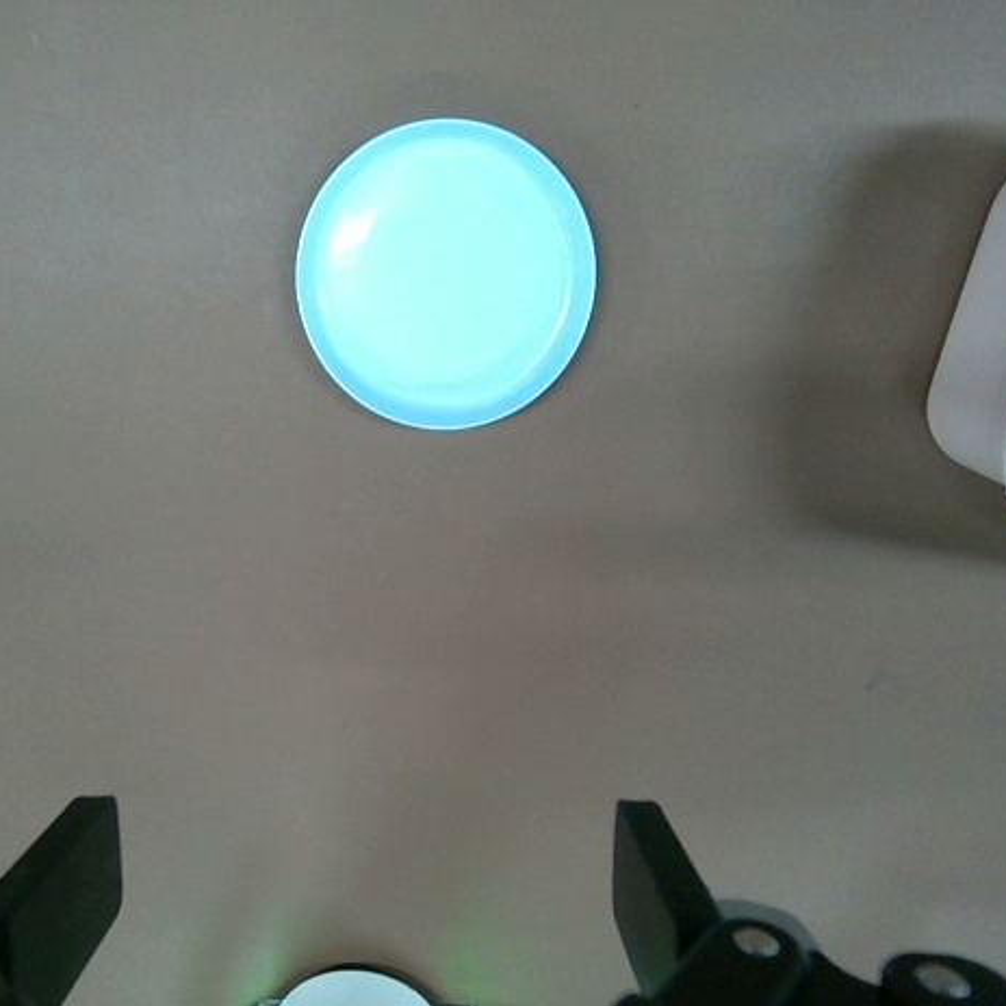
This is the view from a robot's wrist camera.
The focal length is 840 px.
the blue plate at (447, 248), width
A rough figure will do. Tell me briefly.
=> 19 cm wide.
Checking: how far is the blue plate at (447, 248) from my camera right now? A rough figure will do. Tell me briefly.
=> Around 53 cm.
